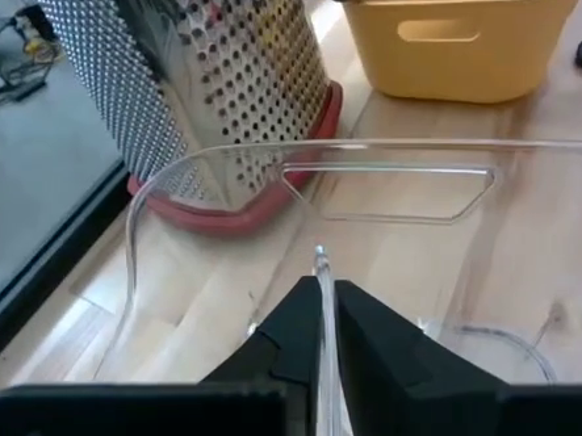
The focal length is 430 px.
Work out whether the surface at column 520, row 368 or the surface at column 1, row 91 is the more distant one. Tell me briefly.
The surface at column 1, row 91.
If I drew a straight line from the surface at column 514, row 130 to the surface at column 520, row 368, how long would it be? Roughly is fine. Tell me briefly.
Best guess: 6in.
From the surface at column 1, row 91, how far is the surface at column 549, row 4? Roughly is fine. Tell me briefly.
Somewhere around 112in.
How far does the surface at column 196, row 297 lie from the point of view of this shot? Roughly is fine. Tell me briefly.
Maybe 10in.
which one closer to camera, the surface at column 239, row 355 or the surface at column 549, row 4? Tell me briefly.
The surface at column 239, row 355 is nearer.
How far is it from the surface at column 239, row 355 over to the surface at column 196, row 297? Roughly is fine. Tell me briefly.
~8in
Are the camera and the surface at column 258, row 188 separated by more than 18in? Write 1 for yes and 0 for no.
0
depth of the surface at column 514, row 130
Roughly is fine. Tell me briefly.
I'd estimate 11in.
